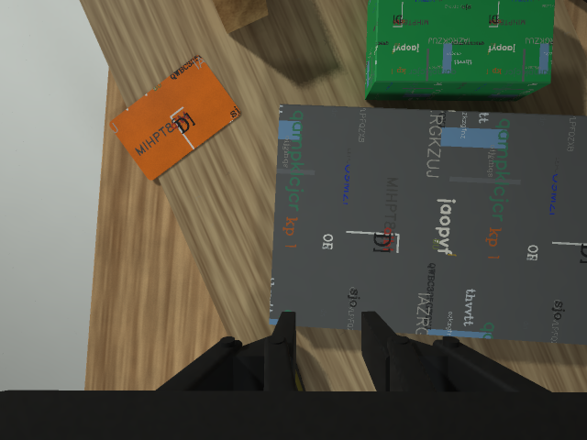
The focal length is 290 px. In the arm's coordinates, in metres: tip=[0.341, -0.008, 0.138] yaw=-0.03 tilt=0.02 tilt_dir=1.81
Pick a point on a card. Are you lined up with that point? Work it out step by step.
Card: at (174, 117)
Where the gripper would land: (319, 285)
Offset right in the picture ≈ -0.104 m
Offset up in the picture ≈ 0.122 m
Picture right, in the arm's axes = (cos(yaw), sin(yaw)) = (cos(-0.03), sin(-0.03)) = (1.000, -0.030)
Picture up, in the arm's axes = (-sin(yaw), cos(yaw)) = (0.030, 1.000)
Move = offset right · picture right + offset up · picture up = -0.104 · (1.000, -0.030) + 0.122 · (0.030, 1.000) = (-0.100, 0.125) m
Target = tip + move = (0.341, -0.008) + (-0.100, 0.125) = (0.241, 0.117) m
Distance to move = √((-0.100)² + 0.125²) = 0.160 m
Lined up (within 0.02 m)? 0.160 ≥ 0.02, so no
